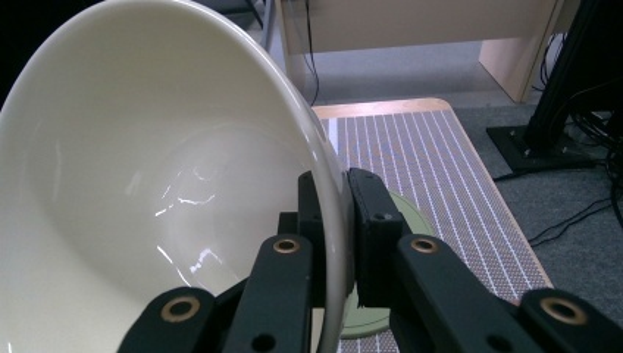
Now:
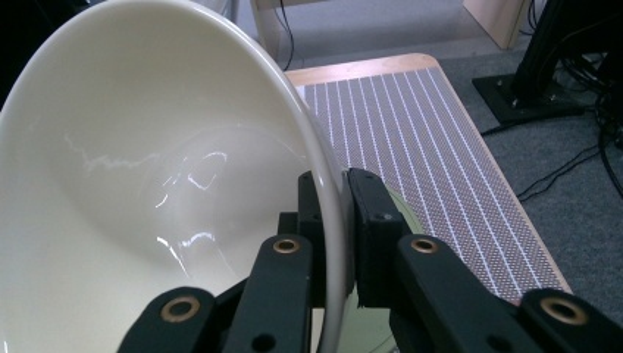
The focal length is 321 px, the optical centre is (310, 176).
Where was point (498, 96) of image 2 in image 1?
[511, 145]
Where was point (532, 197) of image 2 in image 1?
[544, 243]
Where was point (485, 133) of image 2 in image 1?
[498, 178]
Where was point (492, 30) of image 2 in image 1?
[506, 84]
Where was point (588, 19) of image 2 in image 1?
[595, 80]
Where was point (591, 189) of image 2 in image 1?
[604, 239]
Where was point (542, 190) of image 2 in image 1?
[554, 237]
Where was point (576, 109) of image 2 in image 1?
[588, 162]
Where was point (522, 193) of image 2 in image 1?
[533, 238]
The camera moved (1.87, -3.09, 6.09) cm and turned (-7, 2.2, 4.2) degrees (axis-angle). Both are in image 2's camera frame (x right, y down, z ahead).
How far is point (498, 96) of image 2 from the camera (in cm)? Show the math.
In image 1: (511, 145)
Lens distortion: small
Corrected for the turn = (511, 145) rotated by (7, -2.2, -4.2) degrees = (494, 92)
Parallax in x = 494 - 498 = -4 px, too small to triangulate
Depth ≈ 130.0 cm
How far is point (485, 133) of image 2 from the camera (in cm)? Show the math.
In image 1: (498, 178)
Lens distortion: small
Corrected for the turn = (498, 178) rotated by (7, -2.2, -4.2) degrees = (482, 126)
Parallax in y = 126 - 133 = -7 px, too small to triangulate
Depth ≈ 120.7 cm
